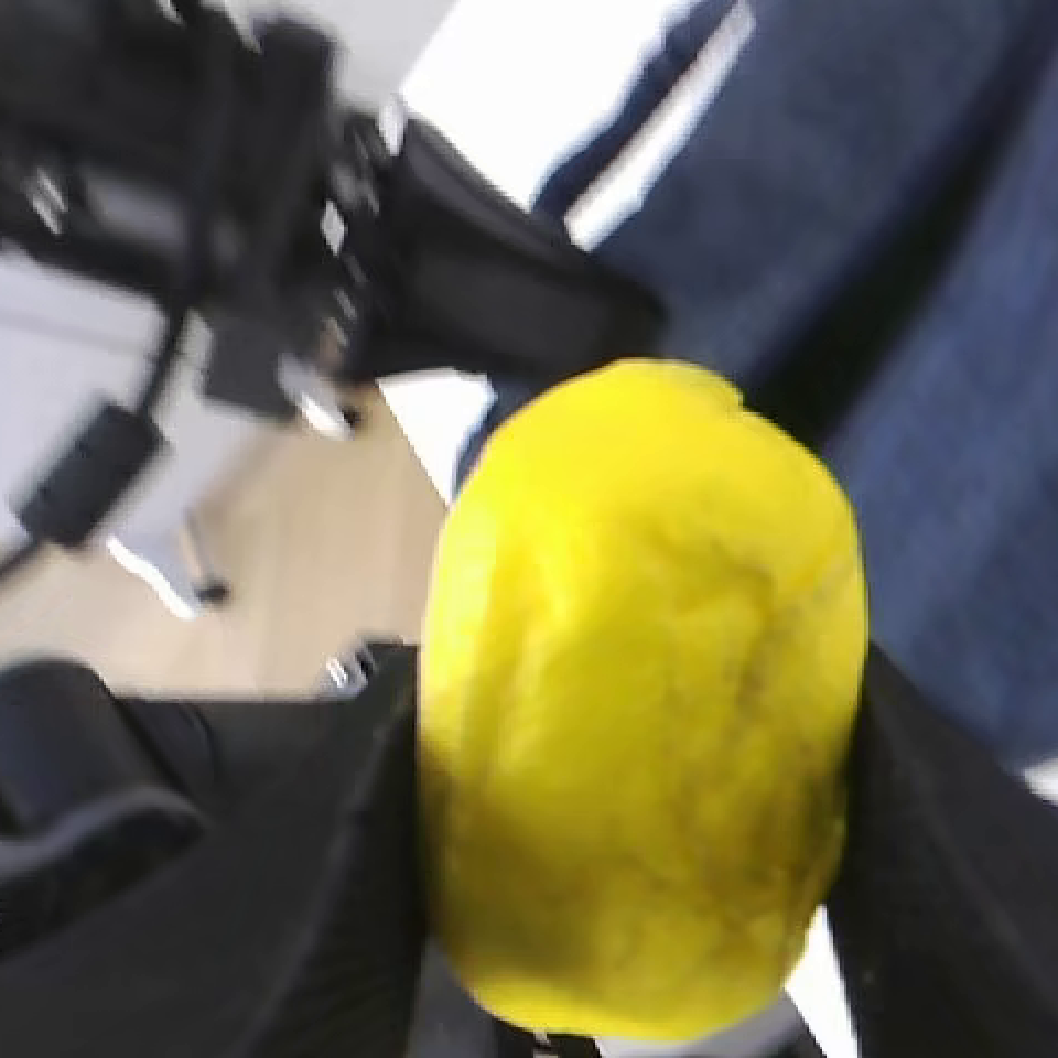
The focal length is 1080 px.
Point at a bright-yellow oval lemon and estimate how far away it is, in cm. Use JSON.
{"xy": [638, 695], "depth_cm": 9.9}
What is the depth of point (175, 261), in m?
0.237
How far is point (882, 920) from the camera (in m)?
0.090
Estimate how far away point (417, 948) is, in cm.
9.9
